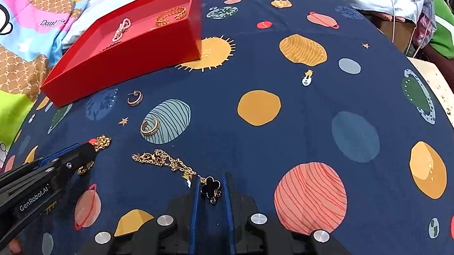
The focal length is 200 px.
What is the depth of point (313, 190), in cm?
10.8
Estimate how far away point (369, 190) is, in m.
0.095
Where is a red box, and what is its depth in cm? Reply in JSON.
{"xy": [87, 68], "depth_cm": 20.2}
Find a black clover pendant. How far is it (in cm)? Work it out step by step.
Pixel: (210, 188)
Opposite edges: (206, 197), (217, 180)
Apparent size = sqrt((217 - 206)^2 + (197 - 180)^2) = 20 px
True size ≈ 1.3 cm
Distance = focal length * true size / apparent size = 200 * 1.3 / 20 = 13.0 cm
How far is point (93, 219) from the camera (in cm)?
13.4
